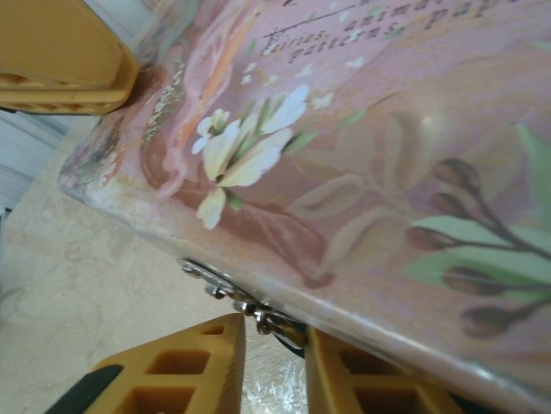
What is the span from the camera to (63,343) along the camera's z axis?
259mm

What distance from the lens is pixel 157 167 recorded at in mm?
88

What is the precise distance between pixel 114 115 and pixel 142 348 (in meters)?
0.097

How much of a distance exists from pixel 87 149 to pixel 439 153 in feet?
0.435

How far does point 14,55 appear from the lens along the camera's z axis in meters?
0.096

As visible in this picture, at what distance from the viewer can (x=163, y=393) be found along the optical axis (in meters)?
0.061

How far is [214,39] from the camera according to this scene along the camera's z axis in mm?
107

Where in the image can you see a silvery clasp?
(232, 297)

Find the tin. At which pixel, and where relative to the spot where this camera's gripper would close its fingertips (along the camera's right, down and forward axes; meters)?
(387, 155), offset (0.016, -0.041, -0.046)

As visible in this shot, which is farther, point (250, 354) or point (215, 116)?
point (250, 354)

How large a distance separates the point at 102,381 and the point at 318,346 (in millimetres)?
42

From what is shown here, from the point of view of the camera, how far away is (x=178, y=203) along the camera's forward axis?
73mm

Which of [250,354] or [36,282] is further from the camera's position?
[36,282]

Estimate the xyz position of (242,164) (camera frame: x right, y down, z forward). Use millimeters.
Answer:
(-6, -8, 65)

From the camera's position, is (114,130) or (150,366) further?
(114,130)

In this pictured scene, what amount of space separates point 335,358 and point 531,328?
4.3 cm

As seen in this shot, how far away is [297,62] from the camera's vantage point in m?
0.071

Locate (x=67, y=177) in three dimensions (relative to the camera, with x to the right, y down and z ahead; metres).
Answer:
(-0.082, -0.011, 0.134)

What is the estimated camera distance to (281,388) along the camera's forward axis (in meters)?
0.133
